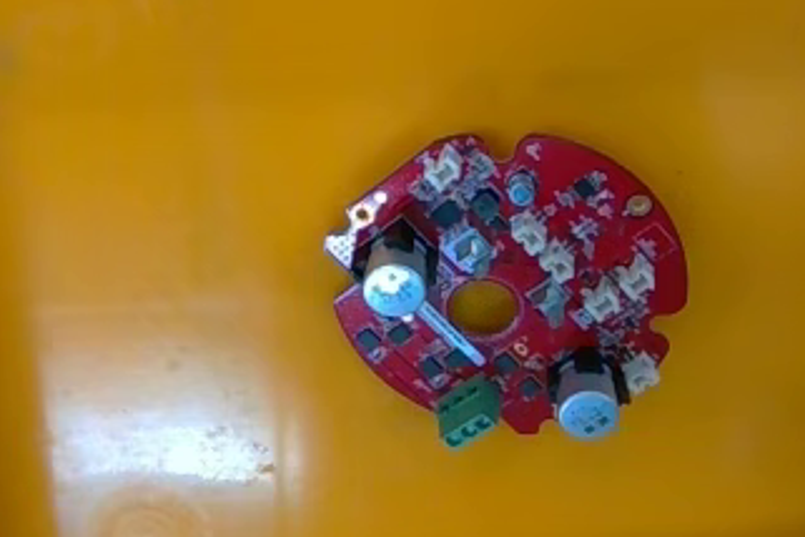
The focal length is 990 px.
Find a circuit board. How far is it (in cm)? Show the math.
Pixel: (575, 244)
Edges: (341, 232), (656, 315)
Apparent size = √((656 − 341)² + (315 − 232)²) = 326 px
Physical size ≈ 8.5 cm
Distance = focal length × physical size ÷ apparent size = 990 × 8.5 ÷ 326 = 25.8 cm
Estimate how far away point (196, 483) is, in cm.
28.8
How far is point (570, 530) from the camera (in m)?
0.301
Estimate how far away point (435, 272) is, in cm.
25.6
